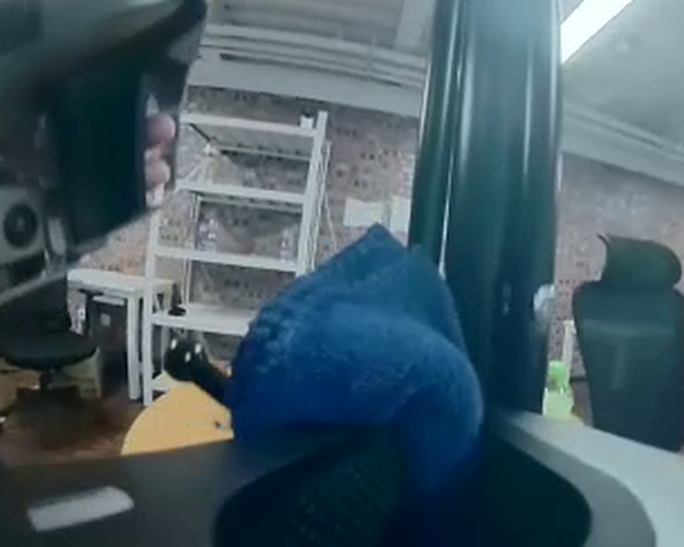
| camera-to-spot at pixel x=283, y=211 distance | 2.73m. |
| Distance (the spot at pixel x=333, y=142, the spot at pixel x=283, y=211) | 0.69m. |
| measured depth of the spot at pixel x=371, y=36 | 2.51m. |
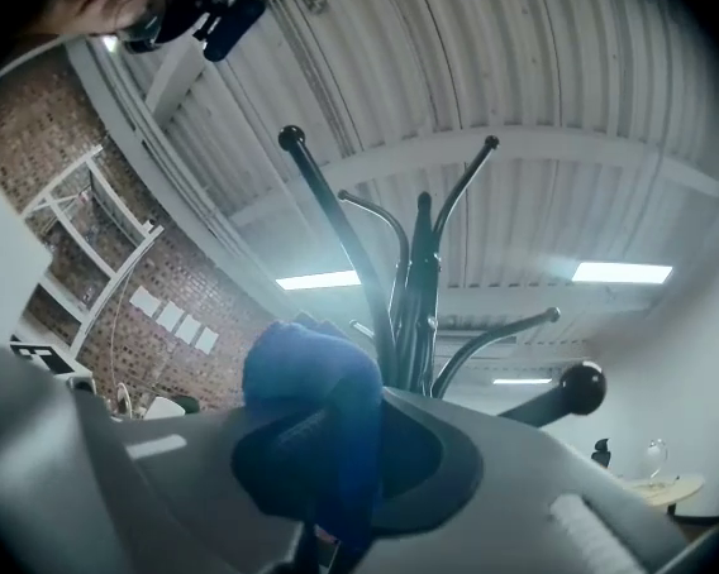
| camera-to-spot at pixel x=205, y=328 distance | 2.04m. |
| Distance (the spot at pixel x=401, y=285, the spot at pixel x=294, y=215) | 2.13m. |
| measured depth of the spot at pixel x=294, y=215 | 2.02m. |
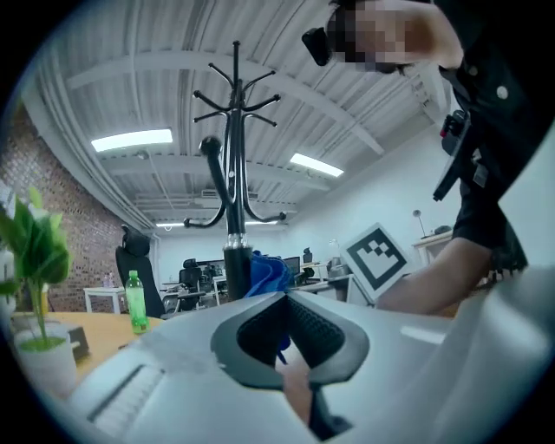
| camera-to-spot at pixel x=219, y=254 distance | 4.62m. |
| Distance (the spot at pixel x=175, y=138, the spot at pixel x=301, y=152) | 2.33m. |
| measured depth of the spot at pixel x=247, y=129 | 1.79m. |
